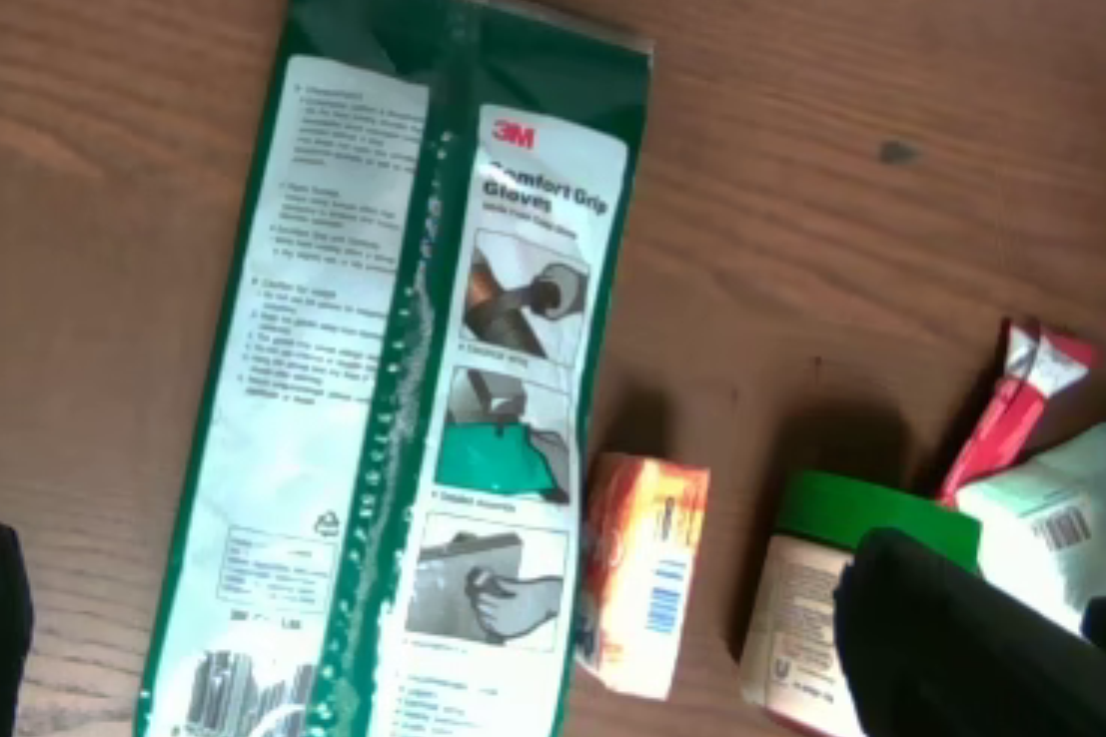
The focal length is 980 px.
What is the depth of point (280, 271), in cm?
32.3
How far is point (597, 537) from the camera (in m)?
0.335
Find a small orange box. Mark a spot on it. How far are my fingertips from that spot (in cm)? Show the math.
Where the fingertips would meet: pixel (417, 582), depth ≈ 9.5 cm
Small orange box: pixel (648, 492), depth ≈ 32.2 cm
Ahead = object depth − fingertip depth = 32.2 − 9.5 = 22.7 cm
Right of the fingertips ≈ 7.4 cm
Down from the fingertips ≈ 5.1 cm
Distance = √(ahead² + right² + down²) = √(22.7² + 7.4² + 5.1²) = 24.4 cm
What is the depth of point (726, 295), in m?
0.392
